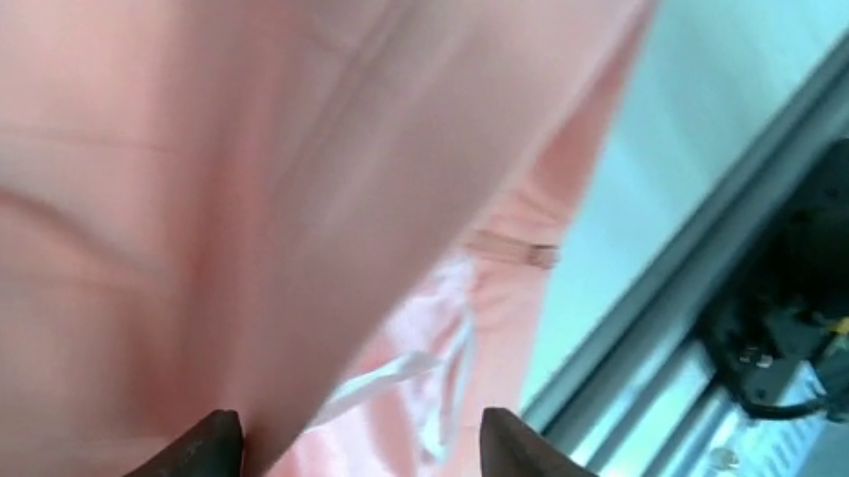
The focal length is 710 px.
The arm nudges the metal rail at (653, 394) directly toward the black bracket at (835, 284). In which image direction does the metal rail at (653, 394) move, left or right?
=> right
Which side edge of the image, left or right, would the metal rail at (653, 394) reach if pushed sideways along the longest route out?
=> left
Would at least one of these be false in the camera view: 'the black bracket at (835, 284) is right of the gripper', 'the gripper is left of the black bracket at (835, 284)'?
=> no
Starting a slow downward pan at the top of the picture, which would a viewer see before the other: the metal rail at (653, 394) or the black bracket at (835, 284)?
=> the black bracket
